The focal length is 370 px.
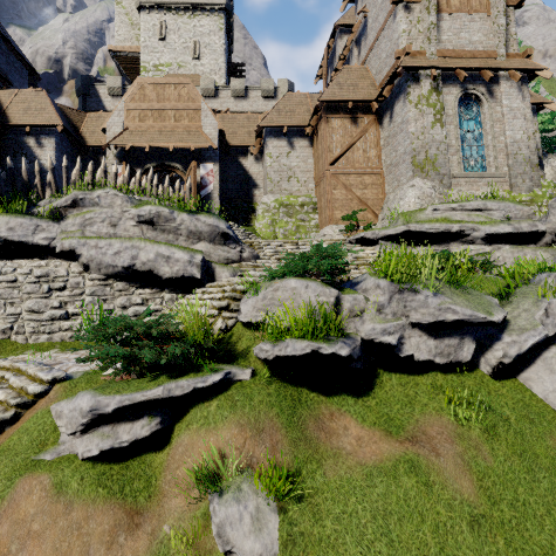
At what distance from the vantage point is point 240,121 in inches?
1016

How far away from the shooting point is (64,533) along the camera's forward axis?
5.61m

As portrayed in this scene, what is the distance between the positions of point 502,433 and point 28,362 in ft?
34.5

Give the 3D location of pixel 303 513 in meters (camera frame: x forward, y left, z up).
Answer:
(5.94, -0.38, -3.50)

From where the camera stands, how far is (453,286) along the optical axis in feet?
27.6

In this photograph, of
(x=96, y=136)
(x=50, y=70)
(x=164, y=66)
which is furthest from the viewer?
(x=50, y=70)

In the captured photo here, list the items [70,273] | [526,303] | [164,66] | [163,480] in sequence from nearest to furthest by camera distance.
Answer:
[163,480], [526,303], [70,273], [164,66]

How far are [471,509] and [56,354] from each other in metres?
10.8

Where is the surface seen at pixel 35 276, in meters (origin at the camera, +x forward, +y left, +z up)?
(11.99, 7.84, 0.07)

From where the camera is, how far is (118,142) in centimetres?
2019

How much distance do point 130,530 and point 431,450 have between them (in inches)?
194

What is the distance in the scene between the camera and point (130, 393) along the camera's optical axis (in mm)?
6185

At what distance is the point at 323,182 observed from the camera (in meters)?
19.9

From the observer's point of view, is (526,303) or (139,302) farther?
(139,302)

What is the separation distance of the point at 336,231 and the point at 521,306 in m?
10.7

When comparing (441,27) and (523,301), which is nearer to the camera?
(523,301)

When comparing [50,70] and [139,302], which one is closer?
[139,302]

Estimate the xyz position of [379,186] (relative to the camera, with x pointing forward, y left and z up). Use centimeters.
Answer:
(1930, -530, 482)

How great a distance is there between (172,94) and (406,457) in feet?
72.2

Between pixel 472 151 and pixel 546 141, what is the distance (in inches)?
405

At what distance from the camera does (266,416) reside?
6.76m

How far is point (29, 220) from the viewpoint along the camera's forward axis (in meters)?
12.4

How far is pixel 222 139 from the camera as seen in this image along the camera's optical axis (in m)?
22.2
